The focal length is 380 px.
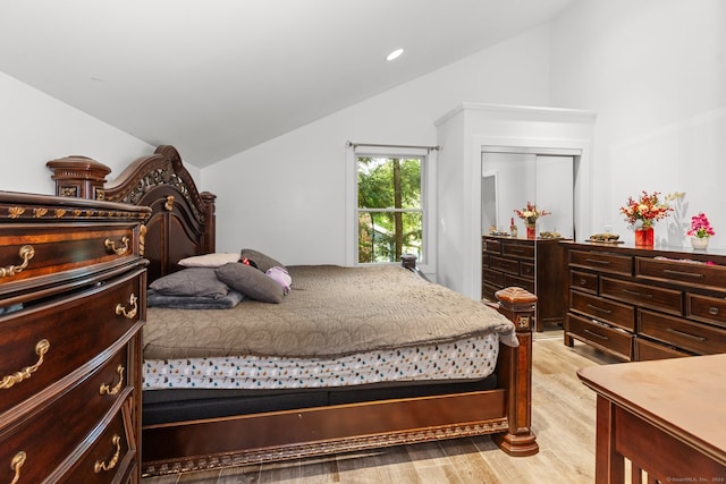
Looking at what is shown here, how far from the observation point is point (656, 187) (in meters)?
3.38

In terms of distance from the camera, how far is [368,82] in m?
3.58

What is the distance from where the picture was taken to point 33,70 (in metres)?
1.36

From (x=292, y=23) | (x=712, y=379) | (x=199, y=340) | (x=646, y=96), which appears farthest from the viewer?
(x=646, y=96)

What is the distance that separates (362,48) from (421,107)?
181 cm

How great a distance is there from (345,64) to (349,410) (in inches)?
93.4

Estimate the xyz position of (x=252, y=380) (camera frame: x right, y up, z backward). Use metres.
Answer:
(-0.47, -0.58, -1.62)

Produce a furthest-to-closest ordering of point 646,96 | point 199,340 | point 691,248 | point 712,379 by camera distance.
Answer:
1. point 646,96
2. point 691,248
3. point 199,340
4. point 712,379

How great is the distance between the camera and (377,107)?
14.1 ft

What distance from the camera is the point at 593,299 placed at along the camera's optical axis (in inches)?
124

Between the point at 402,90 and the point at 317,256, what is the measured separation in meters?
2.12

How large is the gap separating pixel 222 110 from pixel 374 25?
1.16 meters

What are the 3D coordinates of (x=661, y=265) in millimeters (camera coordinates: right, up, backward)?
(2021, -161, -2594)

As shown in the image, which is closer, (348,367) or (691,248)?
(348,367)

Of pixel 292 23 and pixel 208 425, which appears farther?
pixel 292 23

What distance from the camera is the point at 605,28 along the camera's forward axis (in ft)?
12.9

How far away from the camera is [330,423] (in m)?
1.69

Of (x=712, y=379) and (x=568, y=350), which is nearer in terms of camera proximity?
(x=712, y=379)

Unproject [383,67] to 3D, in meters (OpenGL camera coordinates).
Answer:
(0.19, 1.54, -3.38)

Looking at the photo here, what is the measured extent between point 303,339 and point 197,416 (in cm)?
54

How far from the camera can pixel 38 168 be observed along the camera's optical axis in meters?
1.48

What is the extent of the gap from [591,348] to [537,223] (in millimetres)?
1301

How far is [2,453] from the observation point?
56 cm
